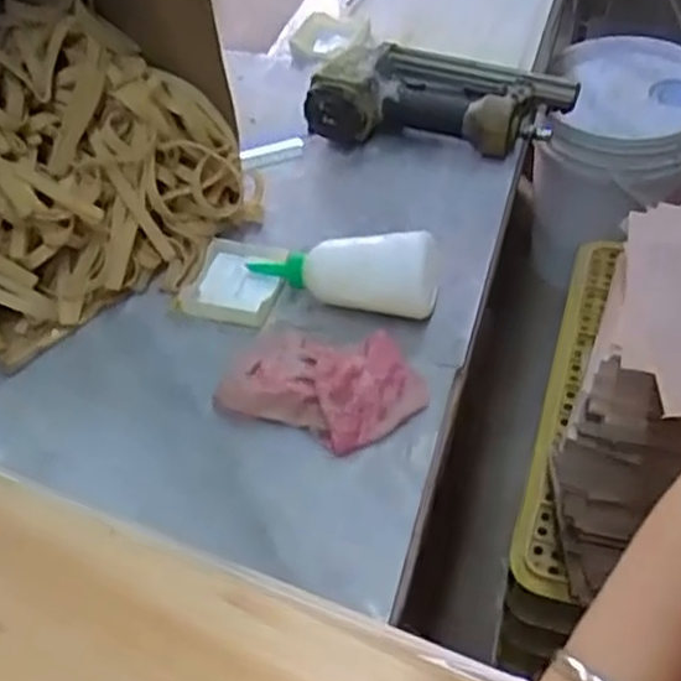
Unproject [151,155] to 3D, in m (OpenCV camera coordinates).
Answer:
(-0.147, -0.145, 0.649)

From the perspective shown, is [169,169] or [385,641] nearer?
[385,641]

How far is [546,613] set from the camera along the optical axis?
36.04 inches

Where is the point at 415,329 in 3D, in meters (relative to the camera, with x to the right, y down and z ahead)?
(0.058, -0.008, 0.626)

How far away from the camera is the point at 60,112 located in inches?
25.50

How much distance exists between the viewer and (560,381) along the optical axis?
41.80 inches

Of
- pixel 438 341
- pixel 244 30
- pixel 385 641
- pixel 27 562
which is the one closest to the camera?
pixel 385 641

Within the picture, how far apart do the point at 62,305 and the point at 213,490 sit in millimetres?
219

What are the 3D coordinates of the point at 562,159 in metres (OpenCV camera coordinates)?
(0.367, -0.300, 1.331)

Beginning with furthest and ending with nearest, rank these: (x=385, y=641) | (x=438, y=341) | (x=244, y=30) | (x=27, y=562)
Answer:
(x=244, y=30)
(x=438, y=341)
(x=27, y=562)
(x=385, y=641)

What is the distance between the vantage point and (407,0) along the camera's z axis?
104.4cm

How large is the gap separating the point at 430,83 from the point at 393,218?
16.6 cm

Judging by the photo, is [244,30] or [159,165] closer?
[159,165]

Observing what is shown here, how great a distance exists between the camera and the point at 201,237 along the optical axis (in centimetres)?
71.5

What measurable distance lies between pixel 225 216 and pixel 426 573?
694mm

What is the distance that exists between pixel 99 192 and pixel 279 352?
0.193 meters

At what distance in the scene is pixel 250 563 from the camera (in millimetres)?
515

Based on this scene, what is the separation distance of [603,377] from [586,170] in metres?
0.808

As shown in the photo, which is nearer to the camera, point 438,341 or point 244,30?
point 438,341

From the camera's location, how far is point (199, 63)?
2.216 ft

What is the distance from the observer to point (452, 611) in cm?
117.3

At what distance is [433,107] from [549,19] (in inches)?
17.65

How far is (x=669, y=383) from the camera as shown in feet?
1.844
